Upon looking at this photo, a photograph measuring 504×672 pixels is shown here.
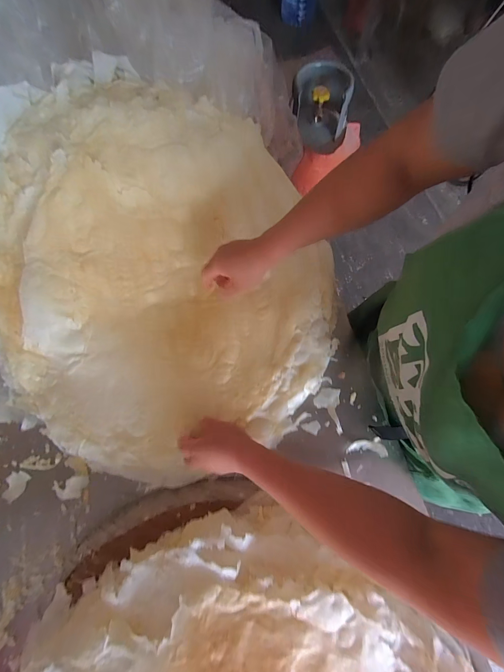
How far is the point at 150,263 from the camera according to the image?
0.556 metres

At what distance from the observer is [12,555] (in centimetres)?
49.7

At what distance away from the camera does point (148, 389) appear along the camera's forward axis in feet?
1.761

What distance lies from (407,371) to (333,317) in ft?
0.940

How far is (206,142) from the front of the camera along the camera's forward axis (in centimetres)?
50.8

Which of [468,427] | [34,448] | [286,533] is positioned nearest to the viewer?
[468,427]

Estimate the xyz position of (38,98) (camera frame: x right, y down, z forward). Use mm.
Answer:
(-344, -384, 474)

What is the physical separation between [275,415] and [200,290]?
27.8 centimetres

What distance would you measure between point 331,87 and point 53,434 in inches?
51.16

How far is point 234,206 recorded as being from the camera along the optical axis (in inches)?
22.05

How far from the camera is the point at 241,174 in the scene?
0.541 metres

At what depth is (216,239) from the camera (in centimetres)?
57.4

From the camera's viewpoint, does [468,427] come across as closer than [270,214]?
Yes

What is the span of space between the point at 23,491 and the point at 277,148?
861 mm

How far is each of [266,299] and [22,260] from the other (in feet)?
1.449

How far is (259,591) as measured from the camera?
387mm

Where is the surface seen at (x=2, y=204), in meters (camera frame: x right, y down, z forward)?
(-0.430, -0.229, 0.508)

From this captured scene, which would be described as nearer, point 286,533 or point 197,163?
point 286,533

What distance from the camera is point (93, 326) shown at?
553mm

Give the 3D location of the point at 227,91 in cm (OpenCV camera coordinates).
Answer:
(-4.4, -44.6, 53.1)

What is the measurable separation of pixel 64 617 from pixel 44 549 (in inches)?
4.17

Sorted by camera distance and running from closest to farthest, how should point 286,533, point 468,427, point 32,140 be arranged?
1. point 468,427
2. point 286,533
3. point 32,140
